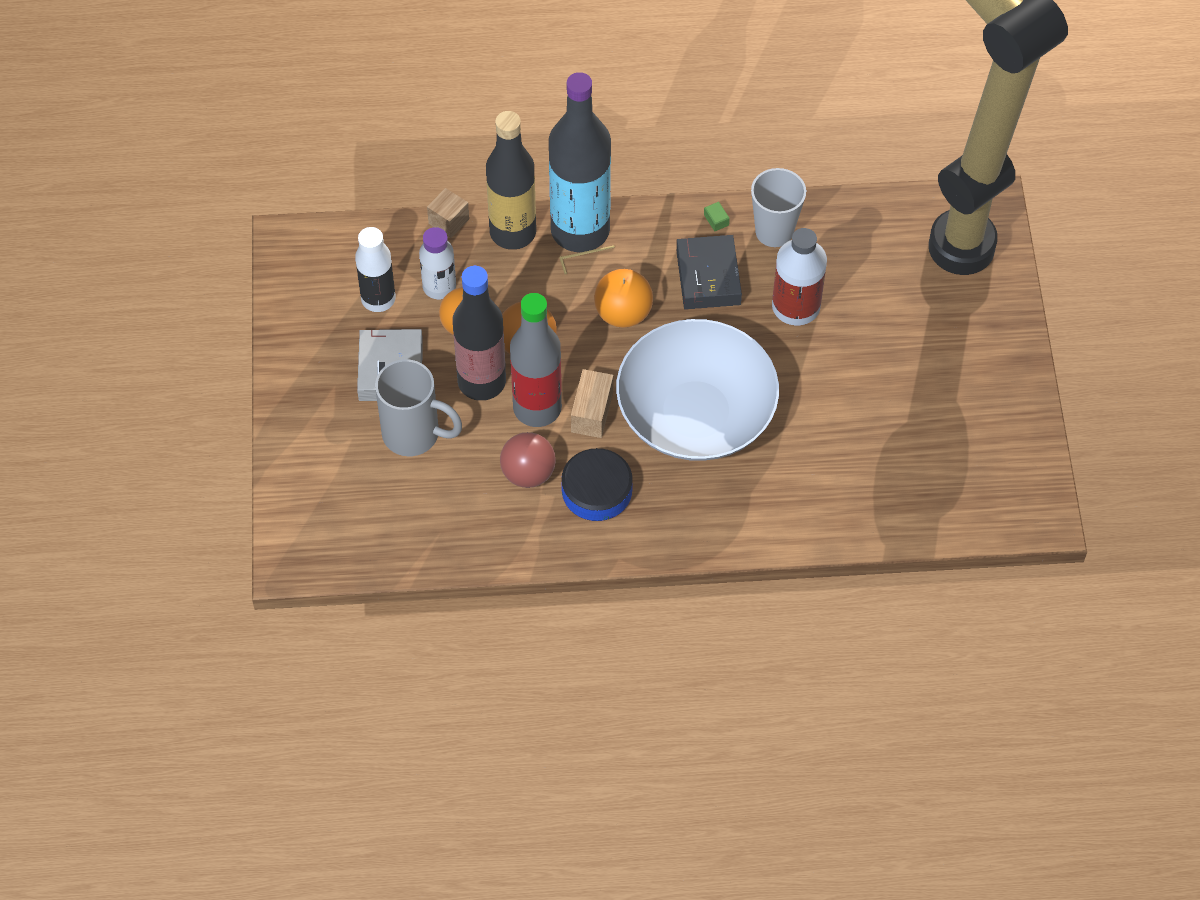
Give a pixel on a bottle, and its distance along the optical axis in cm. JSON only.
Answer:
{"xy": [374, 271], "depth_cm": 323.5}

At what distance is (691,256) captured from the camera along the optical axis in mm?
3325

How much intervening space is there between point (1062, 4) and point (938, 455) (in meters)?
1.514

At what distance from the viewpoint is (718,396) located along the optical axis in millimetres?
3250

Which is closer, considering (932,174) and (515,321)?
(515,321)

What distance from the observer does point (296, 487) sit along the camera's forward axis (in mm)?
3190

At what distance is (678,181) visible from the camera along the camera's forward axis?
4287 millimetres

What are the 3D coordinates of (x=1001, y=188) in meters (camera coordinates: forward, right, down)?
(3.218, 0.488, -0.318)

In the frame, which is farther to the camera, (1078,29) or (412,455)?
(1078,29)

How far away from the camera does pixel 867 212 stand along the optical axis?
3391 mm

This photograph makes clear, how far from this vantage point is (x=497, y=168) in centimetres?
323.0

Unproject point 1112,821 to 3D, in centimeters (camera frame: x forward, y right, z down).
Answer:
(374.2, 72.5, 52.5)

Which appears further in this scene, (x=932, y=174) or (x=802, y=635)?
(x=932, y=174)

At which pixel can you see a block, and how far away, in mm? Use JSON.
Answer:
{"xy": [716, 216], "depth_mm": 3365}

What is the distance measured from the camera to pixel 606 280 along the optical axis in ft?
10.713

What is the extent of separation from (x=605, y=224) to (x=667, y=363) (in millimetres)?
208

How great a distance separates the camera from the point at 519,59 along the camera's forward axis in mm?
4410

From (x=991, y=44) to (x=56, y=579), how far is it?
1703 millimetres

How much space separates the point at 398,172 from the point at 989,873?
4.865 ft
